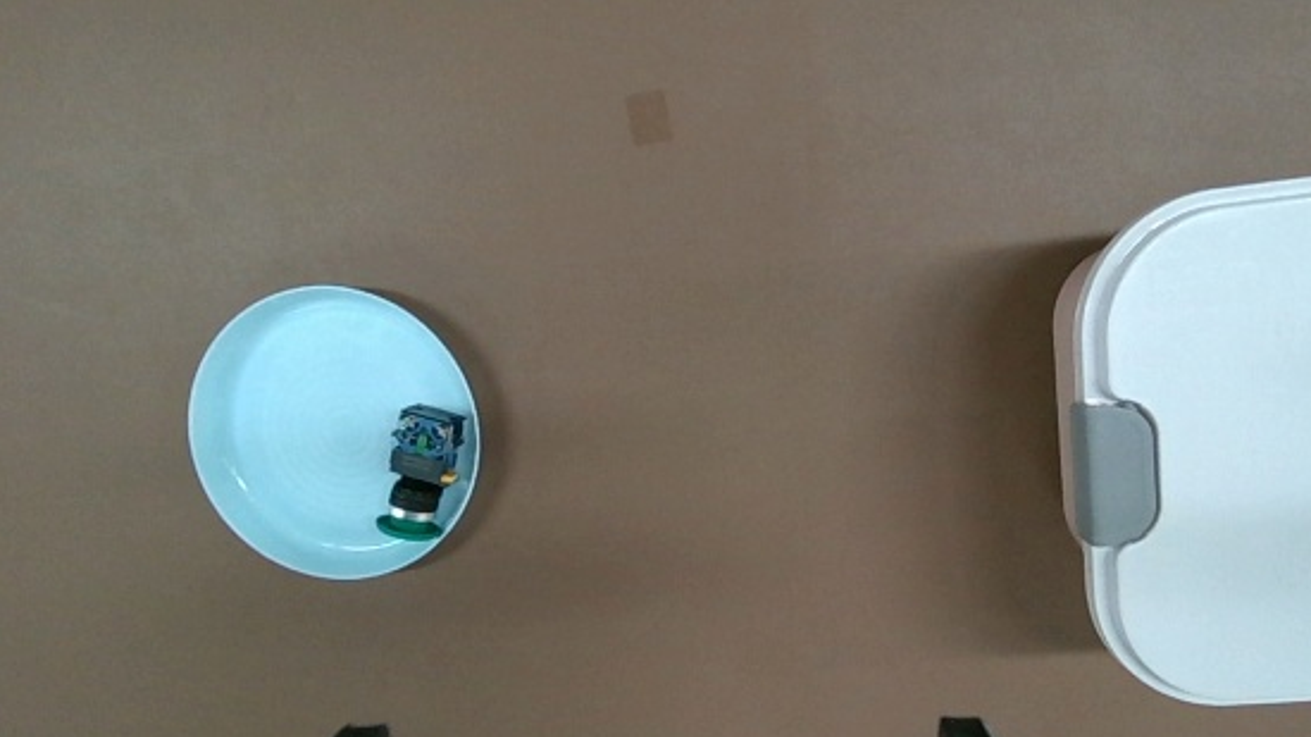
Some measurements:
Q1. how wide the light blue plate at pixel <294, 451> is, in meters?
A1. 0.19 m

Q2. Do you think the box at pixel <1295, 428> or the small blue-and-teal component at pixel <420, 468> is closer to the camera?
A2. the box

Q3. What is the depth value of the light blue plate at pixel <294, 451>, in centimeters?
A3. 59 cm

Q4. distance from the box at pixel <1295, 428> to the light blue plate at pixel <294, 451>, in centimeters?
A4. 56 cm

